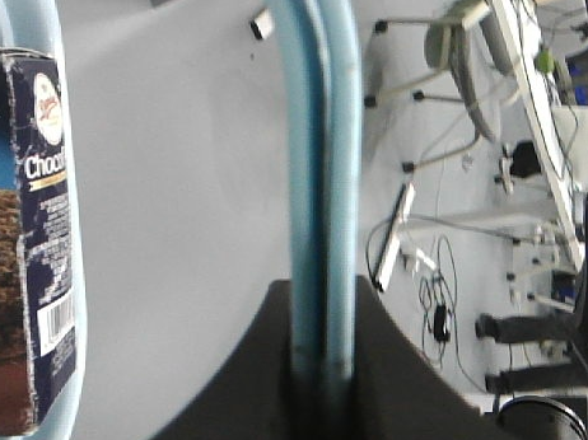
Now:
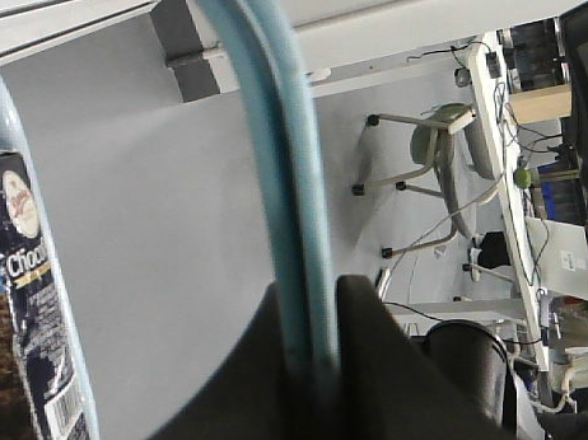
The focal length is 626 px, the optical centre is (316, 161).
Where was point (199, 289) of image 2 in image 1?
[195, 210]
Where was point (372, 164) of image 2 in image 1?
[383, 74]
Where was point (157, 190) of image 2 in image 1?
[132, 105]
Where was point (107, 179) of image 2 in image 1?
[69, 95]
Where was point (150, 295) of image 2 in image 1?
[138, 219]
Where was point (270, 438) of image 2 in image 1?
on the gripper
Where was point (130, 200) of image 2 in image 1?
[100, 117]
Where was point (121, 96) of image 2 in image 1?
[74, 0]
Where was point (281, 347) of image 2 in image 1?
on the gripper
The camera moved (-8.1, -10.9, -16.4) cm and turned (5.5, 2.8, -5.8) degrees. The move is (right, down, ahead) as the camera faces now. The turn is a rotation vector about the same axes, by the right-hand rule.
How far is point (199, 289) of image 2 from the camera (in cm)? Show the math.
In image 1: (195, 210)
Lens distortion: small
Corrected for the turn = (195, 210) rotated by (-5.5, -2.8, 5.8) degrees = (154, 257)
Shift in x = 154 - 199 = -45 px
Pixels from centre = 154 - 316 = -162 px
Depth = (focal length · move right - pixels from centre · move ahead) / shift = (626 · (-8.1) - (-162) · (-16.4)) / (-45) = (-5070.6 - 2656.8) / (-45) = -7727.4 / (-45) = 171.7 cm
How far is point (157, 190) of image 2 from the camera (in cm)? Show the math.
In image 1: (132, 105)
Lens distortion: small
Corrected for the turn = (132, 105) rotated by (-5.5, -2.8, 5.8) degrees = (103, 145)
Shift in x = 103 - 157 = -54 px
Pixels from centre = 103 - 316 = -213 px
Depth = (focal length · move right - pixels from centre · move ahead) / shift = (626 · (-8.1) - (-213) · (-16.4)) / (-54) = (-5070.6 - 3493.2) / (-54) = -8563.8 / (-54) = 158.6 cm
